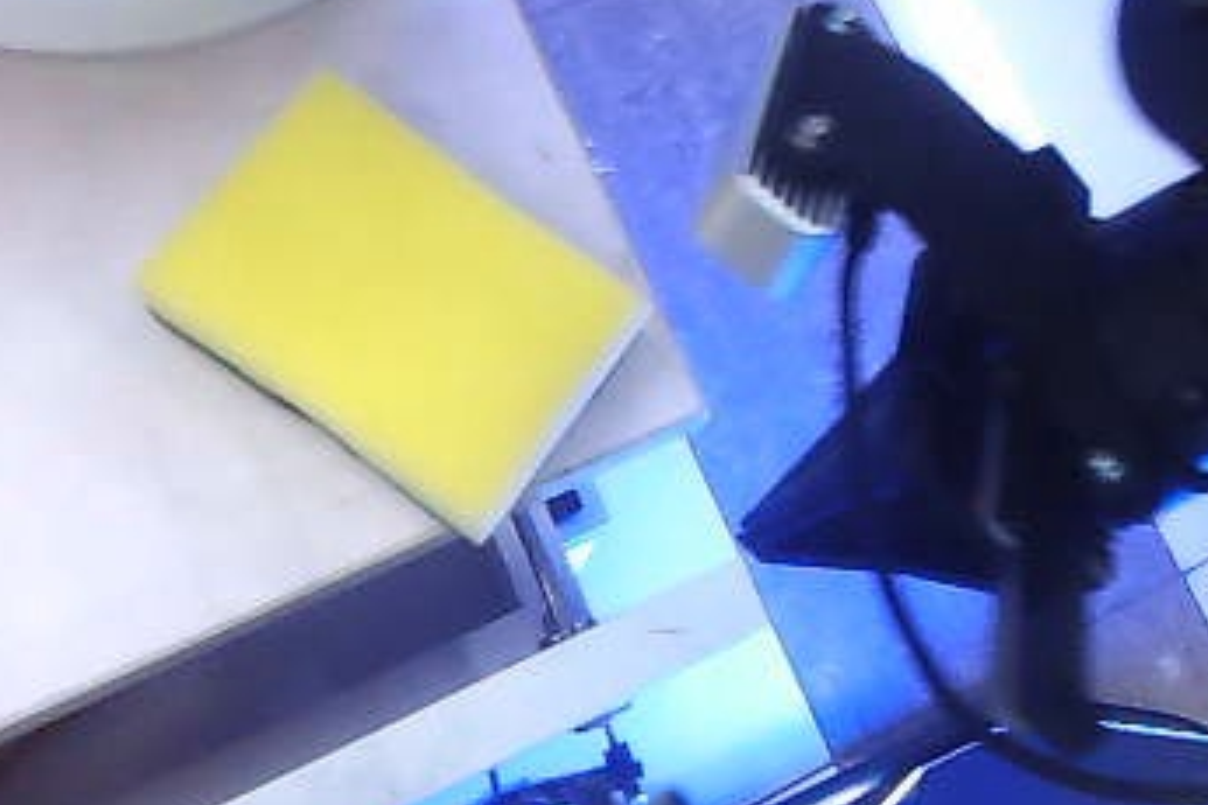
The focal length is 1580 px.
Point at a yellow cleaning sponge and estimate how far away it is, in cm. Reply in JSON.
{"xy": [351, 271], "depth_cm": 37.2}
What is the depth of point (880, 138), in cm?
30.7
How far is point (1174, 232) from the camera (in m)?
0.313
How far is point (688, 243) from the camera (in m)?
1.224
